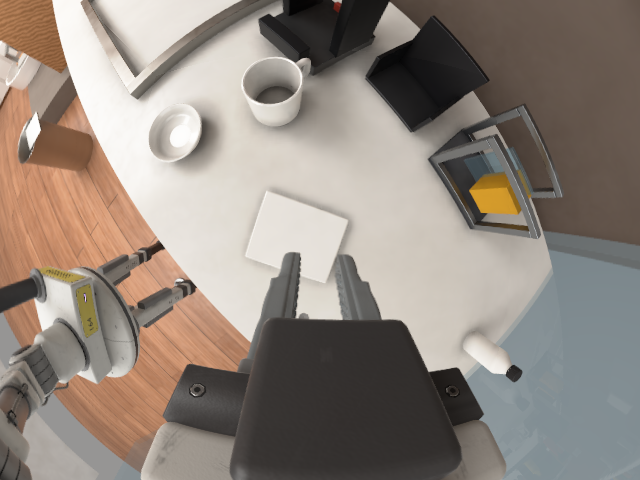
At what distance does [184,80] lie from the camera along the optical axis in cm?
35.4

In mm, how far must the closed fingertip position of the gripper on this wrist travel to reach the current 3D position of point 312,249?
245

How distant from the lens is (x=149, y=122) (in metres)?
0.357

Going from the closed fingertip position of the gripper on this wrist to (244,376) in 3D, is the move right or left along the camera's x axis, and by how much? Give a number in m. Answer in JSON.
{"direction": "left", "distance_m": 0.019}

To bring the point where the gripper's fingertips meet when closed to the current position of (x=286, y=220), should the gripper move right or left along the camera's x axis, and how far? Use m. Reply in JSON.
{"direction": "left", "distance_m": 0.055}

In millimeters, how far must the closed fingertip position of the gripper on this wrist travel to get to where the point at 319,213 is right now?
246

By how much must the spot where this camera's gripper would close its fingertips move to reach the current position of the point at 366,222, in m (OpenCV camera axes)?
(0.084, -0.048, 0.260)

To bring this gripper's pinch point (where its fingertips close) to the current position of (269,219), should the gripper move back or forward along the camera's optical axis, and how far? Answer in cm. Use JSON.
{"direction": "forward", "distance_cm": 23.1}

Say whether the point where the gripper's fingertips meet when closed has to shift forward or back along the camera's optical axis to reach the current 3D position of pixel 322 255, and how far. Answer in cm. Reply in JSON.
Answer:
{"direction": "forward", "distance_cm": 24.8}

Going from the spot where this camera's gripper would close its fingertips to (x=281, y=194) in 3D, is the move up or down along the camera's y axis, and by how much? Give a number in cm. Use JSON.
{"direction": "up", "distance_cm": 9.5}

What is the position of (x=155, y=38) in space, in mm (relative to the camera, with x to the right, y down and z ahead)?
(-377, -462, 325)

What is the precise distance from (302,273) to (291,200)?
0.414ft

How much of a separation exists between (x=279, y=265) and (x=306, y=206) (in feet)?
0.362

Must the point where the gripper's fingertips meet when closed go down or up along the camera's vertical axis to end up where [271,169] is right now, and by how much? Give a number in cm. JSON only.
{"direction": "up", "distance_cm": 13.8}

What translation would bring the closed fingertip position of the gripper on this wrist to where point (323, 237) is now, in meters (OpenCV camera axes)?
(0.007, -0.021, 0.244)

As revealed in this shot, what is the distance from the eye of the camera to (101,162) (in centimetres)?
115.9

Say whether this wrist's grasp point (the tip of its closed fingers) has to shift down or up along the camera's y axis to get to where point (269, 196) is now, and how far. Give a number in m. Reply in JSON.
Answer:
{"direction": "up", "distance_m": 0.089}

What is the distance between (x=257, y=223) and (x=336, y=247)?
0.141 meters

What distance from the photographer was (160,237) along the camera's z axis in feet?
1.275

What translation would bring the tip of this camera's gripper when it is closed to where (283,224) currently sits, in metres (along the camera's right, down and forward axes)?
(-0.060, -0.043, 0.234)
